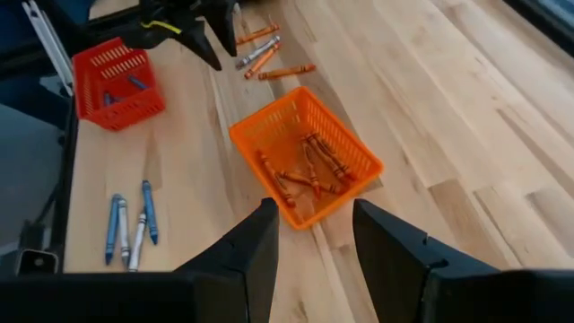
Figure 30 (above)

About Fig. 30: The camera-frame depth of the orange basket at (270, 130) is 38.1 cm.
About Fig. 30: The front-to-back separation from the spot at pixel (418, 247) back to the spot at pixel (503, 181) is 26.3 cm.
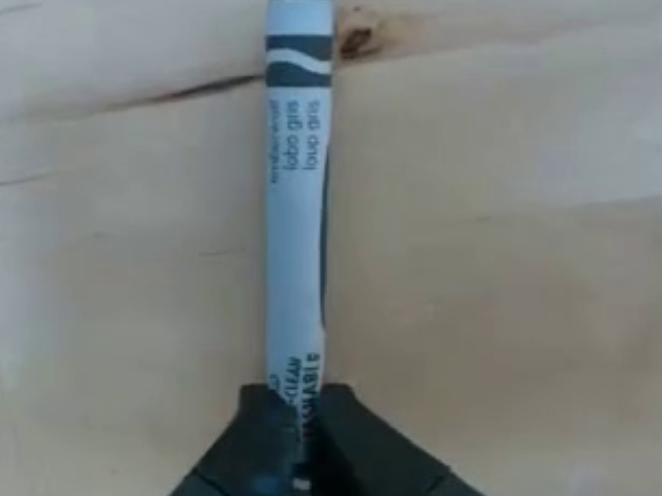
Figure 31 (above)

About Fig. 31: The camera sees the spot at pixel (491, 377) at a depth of 10.4 cm.
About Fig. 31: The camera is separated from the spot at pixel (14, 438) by 10.8 cm.
